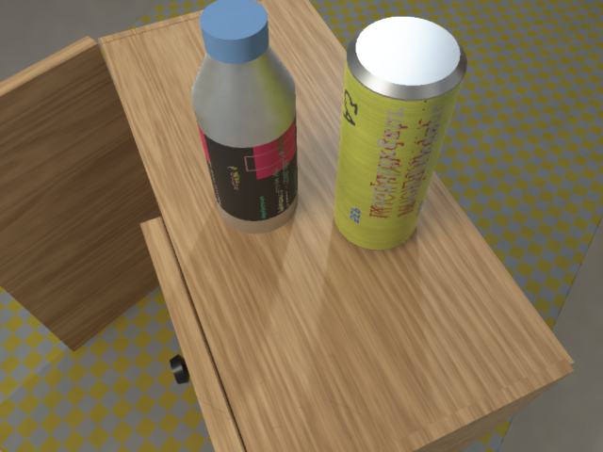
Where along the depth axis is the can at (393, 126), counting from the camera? 9.2 in
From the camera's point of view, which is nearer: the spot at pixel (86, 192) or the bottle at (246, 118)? the bottle at (246, 118)
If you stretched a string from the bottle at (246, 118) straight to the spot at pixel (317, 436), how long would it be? 6.5 in
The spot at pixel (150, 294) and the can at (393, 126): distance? 23.1 in
